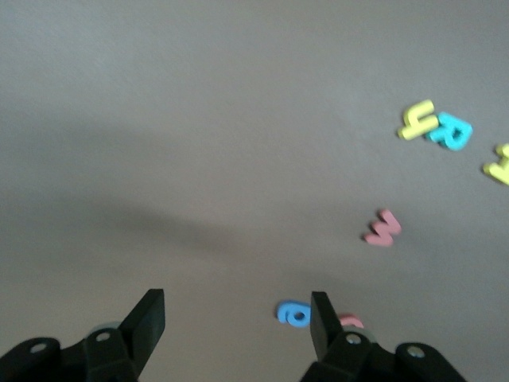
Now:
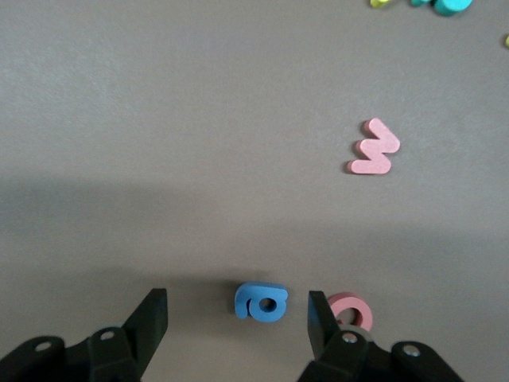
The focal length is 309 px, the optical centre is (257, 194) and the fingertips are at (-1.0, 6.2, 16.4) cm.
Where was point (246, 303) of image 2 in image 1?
[285, 313]
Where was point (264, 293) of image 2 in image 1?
[297, 308]
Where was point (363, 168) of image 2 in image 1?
[373, 239]
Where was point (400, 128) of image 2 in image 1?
[403, 219]
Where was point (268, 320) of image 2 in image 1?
[299, 326]
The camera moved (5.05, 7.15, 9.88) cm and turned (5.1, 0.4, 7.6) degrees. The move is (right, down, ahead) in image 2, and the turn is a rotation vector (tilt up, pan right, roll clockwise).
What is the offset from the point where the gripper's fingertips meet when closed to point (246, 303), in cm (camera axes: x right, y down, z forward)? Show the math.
Same point in image 1: (285, 313)
Lens distortion: small
Without the rotation = (285, 313) rotated by (-5.1, -0.4, -7.6) degrees = (302, 341)
Parallax in x = 302 - 246 = 56 px
Pixels from centre = 302 - 257 = 45 px
Depth = (focal length * move right - pixels from centre * move ahead) / parallax = (309 * 5.05 - 45 * 9.88) / 56 = (1560.45 - 444.6) / 56 = 1115.85 / 56 = 19.9 cm
Right of the camera = (x - centre x) * depth / focal length = (246 - 257) * 19.9 / 309 = -0.7 cm
Down from the camera = (y - centre y) * depth / focal length = (303 - 194) * 19.9 / 309 = 7.0 cm
From the fingertips = (right, down, depth) - fingertips = (-0.7, 7.0, 19.9) - (-1.0, 6.2, 16.4) = (0.3, 0.8, 3.5) cm
Between the fingers? no
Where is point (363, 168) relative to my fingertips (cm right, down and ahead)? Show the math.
Same point in image 1: (373, 239)
Lens distortion: small
Without the rotation = (373, 239) rotated by (-5.1, -0.4, -7.6) degrees = (379, 251)
Parallax in y = 251 - 168 = 83 px
Pixels from centre = 251 - 194 = 57 px
Depth = (focal length * move down - pixels from centre * move ahead) / parallax = (309 * 7.15 - 57 * 9.88) / 83 = (2209.35 - 563.16) / 83 = 1646.19 / 83 = 19.8 cm
Right of the camera = (x - centre x) * depth / focal length = (363 - 257) * 19.8 / 309 = 6.8 cm
Down from the camera = (y - centre y) * depth / focal length = (168 - 194) * 19.8 / 309 = -1.7 cm
From the fingertips = (right, down, depth) - fingertips = (6.8, -1.7, 19.8) - (-1.0, 6.2, 16.4) = (7.8, -7.9, 3.4) cm
Between the fingers? no
